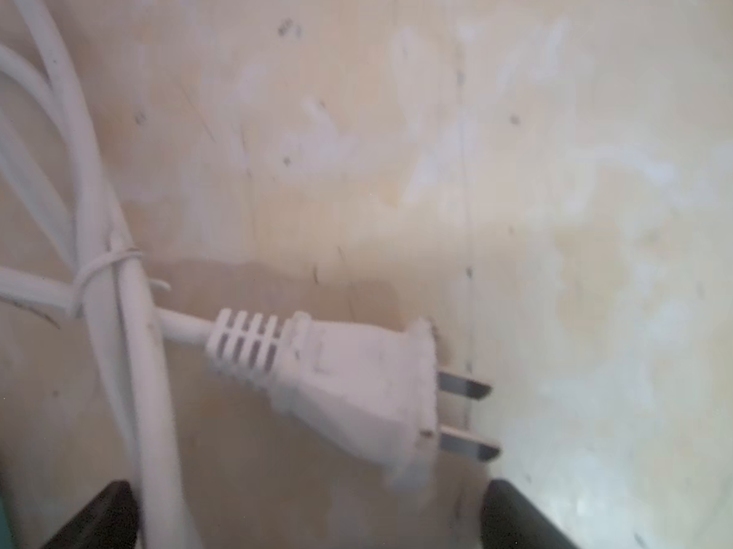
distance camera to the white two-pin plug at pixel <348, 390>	7.8 cm
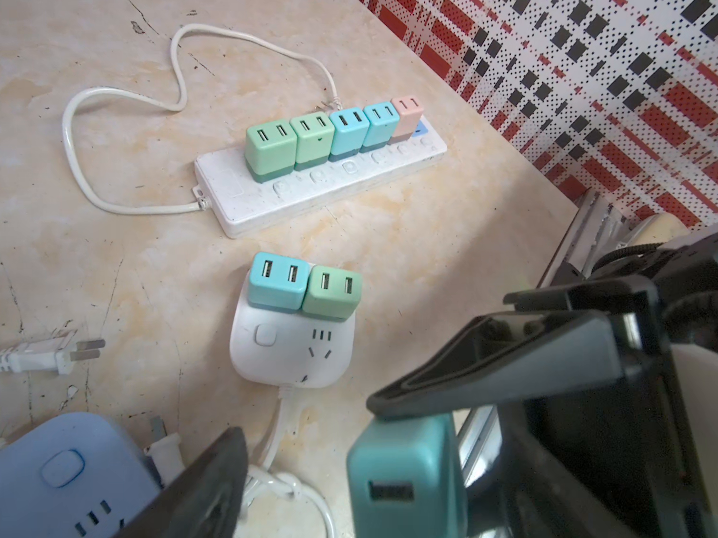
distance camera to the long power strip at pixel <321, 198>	34.2 cm
